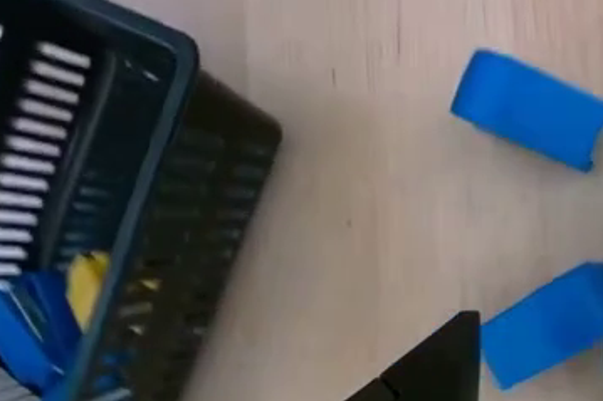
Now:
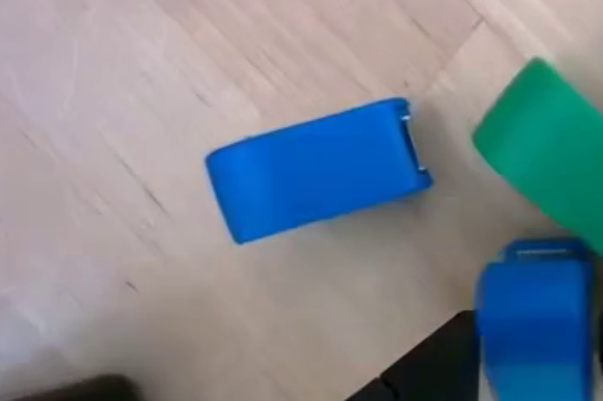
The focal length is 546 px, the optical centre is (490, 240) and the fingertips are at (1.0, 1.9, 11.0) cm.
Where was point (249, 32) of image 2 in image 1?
out of view
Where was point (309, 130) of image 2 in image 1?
[549, 84]
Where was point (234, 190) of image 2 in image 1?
[479, 83]
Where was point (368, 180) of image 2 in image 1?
[558, 138]
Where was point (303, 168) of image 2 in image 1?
[527, 101]
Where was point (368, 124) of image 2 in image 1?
[584, 109]
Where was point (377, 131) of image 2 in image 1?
[585, 116]
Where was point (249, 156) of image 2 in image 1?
[502, 71]
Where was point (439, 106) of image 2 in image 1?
out of view
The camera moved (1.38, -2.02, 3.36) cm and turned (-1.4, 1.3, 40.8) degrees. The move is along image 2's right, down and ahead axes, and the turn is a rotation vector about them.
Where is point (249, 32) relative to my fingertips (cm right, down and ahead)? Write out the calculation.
In image 1: out of view, so can't triangulate
Depth by eye ≈ 11.2 cm
Right of the camera = (x - centre x) · depth / focal length = (249 - 490) · 11.2 / 546 = -4.9 cm
Down from the camera = (y - centre y) · depth / focal length = (32 - 240) · 11.2 / 546 = -4.3 cm
From the fingertips = (right, down, depth) - fingertips = (-4.9, -4.3, 11.2) - (1.0, 1.9, 11.0) = (-5.9, -6.2, 0.2) cm
If I closed now, would that point be between the fingertips? no
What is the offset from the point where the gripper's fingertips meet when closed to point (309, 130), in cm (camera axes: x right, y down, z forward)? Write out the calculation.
In image 1: (549, 84)
Lens distortion: small
Without the rotation = (549, 84) rotated by (1.4, -1.3, -40.8) degrees = (416, 74)
Parallax in x = 416 - 309 = 107 px
Pixels from centre = 416 - 490 = -74 px
Depth = (focal length · move right - pixels from centre · move ahead) / parallax = (546 · 1.38 - (-74) · 3.36) / 107 = (753.48 - (-248.64)) / 107 = 1002.12 / 107 = 9.4 cm
Right of the camera = (x - centre x) · depth / focal length = (309 - 490) · 9.4 / 546 = -3.1 cm
Down from the camera = (y - centre y) · depth / focal length = (130 - 240) · 9.4 / 546 = -1.9 cm
From the fingertips = (right, down, depth) - fingertips = (-3.1, -1.9, 9.4) - (1.0, 1.9, 11.0) = (-4.1, -3.8, -1.6) cm
If I closed now, would that point be between the fingertips? no
